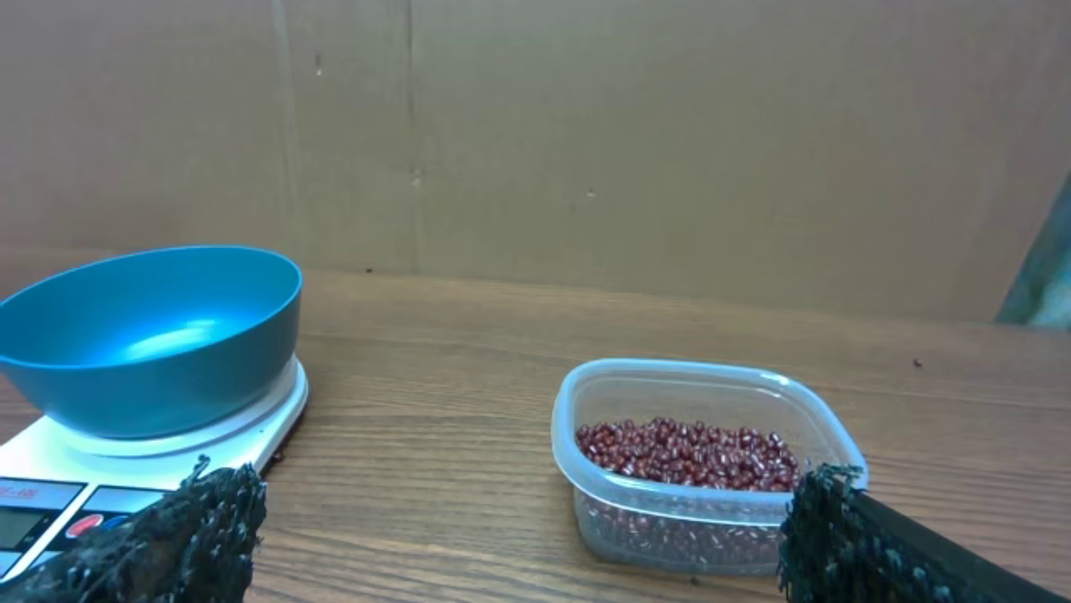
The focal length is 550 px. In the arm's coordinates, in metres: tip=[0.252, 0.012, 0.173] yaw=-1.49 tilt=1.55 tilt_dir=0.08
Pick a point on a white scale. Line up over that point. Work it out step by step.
White scale: pixel (79, 479)
Going straight down, the gripper lands: below the picture
Gap right in the picture ≈ -0.246 m
Gap up in the picture ≈ 0.156 m
Picture right, in the arm's axes = (cos(yaw), sin(yaw)) = (cos(-1.49), sin(-1.49)) = (0.081, -0.997)
Picture up, in the arm's axes = (-sin(yaw), cos(yaw)) = (0.997, 0.081)
Move = gap right · picture right + gap up · picture up = -0.246 · (0.081, -0.997) + 0.156 · (0.997, 0.081) = (0.136, 0.258) m
Goal = tip + move = (0.252, 0.012) + (0.136, 0.258) = (0.388, 0.270) m
Length of the move = √(0.136² + 0.258²) = 0.292 m
Lined up before moving (within 0.02 m)? 0.292 ≥ 0.02, so no
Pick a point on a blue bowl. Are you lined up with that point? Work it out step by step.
Blue bowl: pixel (151, 337)
Going straight down, the gripper lands: below the picture
Gap right in the picture ≈ -0.271 m
Gap up in the picture ≈ 0.269 m
Picture right, in the arm's axes = (cos(yaw), sin(yaw)) = (cos(-1.49), sin(-1.49)) = (0.081, -0.997)
Picture up, in the arm's axes = (-sin(yaw), cos(yaw)) = (0.997, 0.081)
Move = gap right · picture right + gap up · picture up = -0.271 · (0.081, -0.997) + 0.269 · (0.997, 0.081) = (0.246, 0.292) m
Goal = tip + move = (0.252, 0.012) + (0.246, 0.292) = (0.498, 0.304) m
Length of the move = √(0.246² + 0.292²) = 0.382 m
Lined up (within 0.02 m)? 0.382 ≥ 0.02, so no
